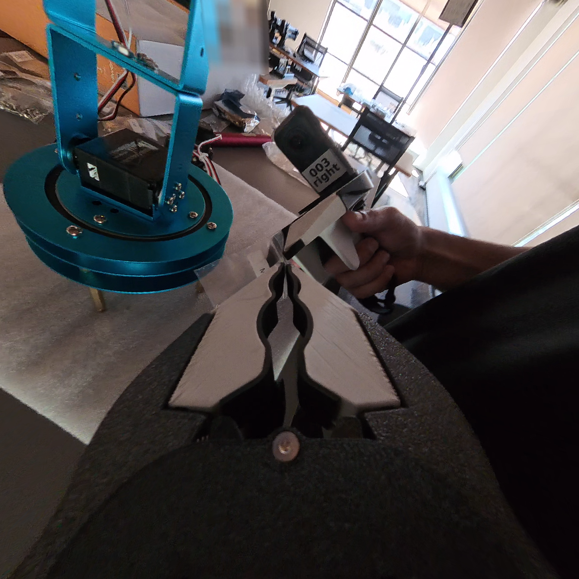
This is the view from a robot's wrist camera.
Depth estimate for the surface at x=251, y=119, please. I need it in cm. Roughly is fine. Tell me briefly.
47 cm, roughly.
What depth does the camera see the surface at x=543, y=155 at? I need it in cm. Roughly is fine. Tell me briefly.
224 cm from the camera.
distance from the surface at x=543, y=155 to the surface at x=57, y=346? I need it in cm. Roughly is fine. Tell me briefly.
That's roughly 349 cm.
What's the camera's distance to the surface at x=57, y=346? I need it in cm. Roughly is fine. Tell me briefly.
15 cm or so.
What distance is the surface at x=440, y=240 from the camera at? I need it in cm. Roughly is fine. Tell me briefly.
Its depth is about 27 cm.
